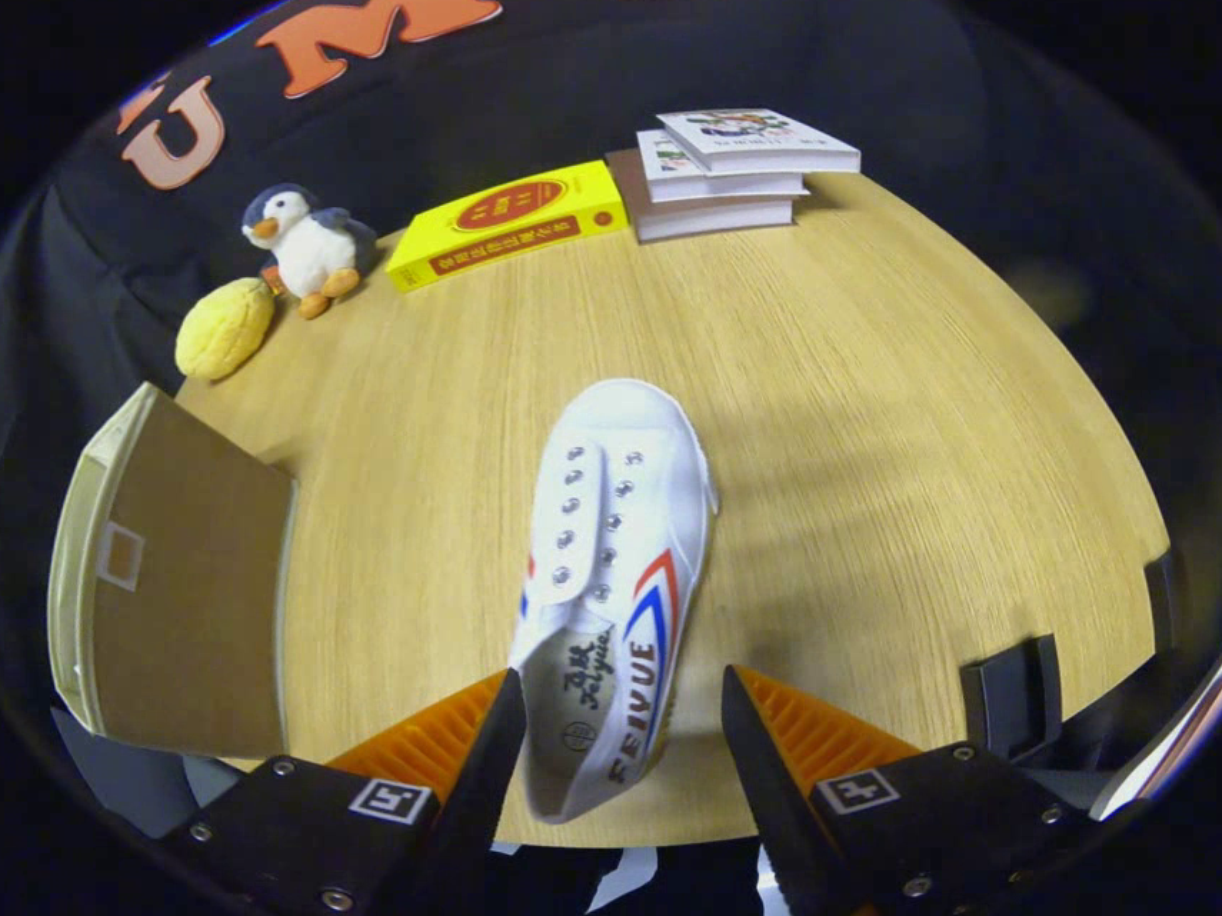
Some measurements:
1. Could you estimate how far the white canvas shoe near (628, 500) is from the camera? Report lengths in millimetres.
Approximately 210 mm.
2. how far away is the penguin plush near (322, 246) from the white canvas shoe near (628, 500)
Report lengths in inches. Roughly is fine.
It comes to 22 in.
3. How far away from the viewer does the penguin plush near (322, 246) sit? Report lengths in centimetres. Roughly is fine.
I'd say 43 cm.
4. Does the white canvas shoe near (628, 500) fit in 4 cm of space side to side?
No.
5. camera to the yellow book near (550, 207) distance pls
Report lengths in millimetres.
403 mm, roughly.
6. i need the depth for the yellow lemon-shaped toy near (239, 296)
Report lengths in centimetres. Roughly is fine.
It's about 44 cm away.
